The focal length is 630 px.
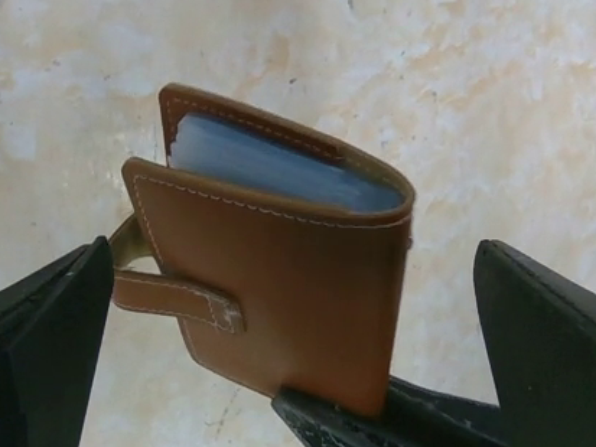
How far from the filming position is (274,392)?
0.688ft

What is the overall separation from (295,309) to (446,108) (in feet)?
0.864

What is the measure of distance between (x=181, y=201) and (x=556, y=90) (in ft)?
1.261

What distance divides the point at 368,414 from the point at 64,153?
16.9 cm

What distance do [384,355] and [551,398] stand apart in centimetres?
7.0

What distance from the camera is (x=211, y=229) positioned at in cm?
16.3

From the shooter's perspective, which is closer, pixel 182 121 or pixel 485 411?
pixel 182 121

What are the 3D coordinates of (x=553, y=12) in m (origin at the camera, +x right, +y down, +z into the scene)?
(0.188, -0.156, 0.448)

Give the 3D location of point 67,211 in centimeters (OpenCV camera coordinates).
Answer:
(-10.1, -0.6, 27.1)

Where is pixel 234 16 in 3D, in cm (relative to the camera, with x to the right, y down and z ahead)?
(-3.2, -10.3, 30.4)

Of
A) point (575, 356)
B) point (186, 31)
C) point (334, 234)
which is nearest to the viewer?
point (575, 356)

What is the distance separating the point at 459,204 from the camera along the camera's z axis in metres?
0.413

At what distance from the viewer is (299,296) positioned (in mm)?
166

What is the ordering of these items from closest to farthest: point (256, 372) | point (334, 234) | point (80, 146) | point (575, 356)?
point (575, 356), point (334, 234), point (256, 372), point (80, 146)

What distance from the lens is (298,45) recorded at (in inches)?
12.87

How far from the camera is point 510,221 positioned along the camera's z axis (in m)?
0.445

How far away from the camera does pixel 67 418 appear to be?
0.399 feet

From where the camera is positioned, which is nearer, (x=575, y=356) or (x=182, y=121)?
(x=575, y=356)

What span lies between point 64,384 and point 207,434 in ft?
0.723

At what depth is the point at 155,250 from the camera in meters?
0.182

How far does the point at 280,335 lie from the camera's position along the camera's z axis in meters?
0.183

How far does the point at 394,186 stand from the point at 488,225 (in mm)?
305

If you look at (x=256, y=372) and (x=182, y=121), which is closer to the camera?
(x=182, y=121)
